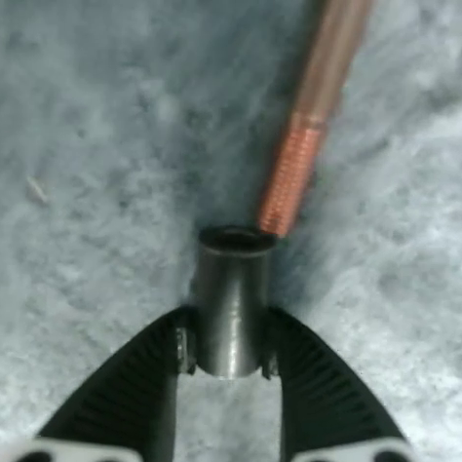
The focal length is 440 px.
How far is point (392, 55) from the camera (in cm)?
9.0
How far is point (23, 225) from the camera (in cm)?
10.6
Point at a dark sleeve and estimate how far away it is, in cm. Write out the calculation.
Location: (231, 291)
Edges: (218, 376), (239, 226)
Span in the image = √((239 - 218)² + (376 - 226)²) = 151 px
Actual span ≈ 3.6 cm
Depth = focal length · actual span / span in the image = 440 · 3.6 / 151 = 10.5 cm
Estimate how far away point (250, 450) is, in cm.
13.2
